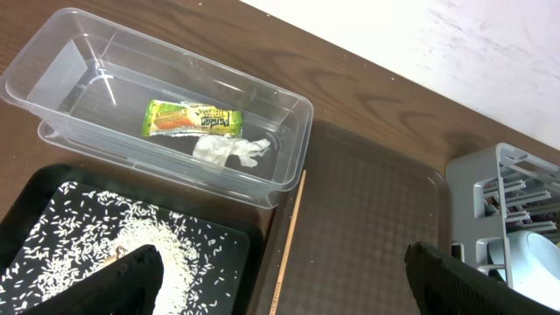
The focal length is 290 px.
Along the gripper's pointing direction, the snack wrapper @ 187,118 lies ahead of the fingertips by 321 mm.
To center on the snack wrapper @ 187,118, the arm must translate left.
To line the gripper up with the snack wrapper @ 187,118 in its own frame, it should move 136 mm to the left and 57 mm down.
